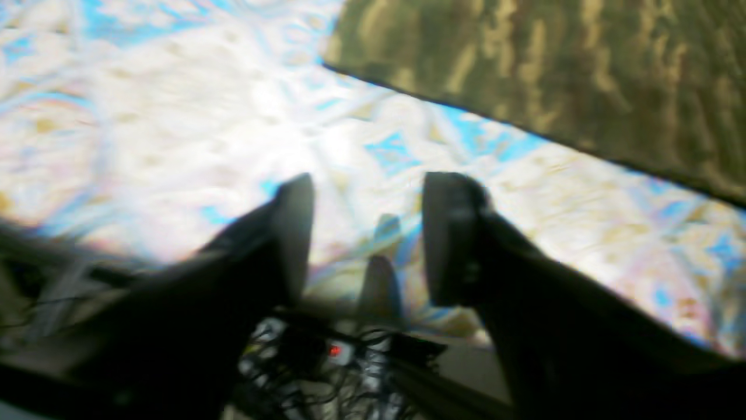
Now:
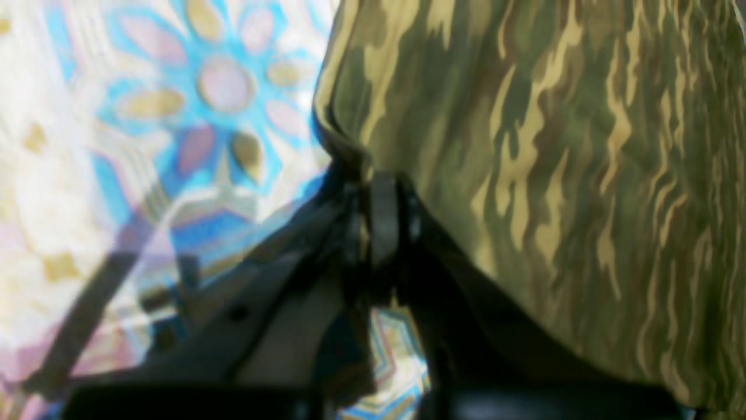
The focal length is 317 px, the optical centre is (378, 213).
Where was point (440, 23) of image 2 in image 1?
out of view
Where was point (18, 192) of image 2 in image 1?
[250, 95]
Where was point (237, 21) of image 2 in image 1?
[321, 17]
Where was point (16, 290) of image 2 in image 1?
[254, 131]
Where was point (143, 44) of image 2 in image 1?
[285, 34]
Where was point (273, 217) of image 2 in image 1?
[355, 97]
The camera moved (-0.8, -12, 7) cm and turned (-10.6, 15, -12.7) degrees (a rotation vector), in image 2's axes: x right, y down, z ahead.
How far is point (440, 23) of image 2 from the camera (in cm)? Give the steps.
Same point in image 1: out of view, so can't triangulate
Depth by eye ~ 14.1 cm
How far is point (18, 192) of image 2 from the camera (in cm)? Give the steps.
Same point in image 1: (250, 95)
Lens distortion: too large to triangulate
Depth by eye ~ 8.1 cm
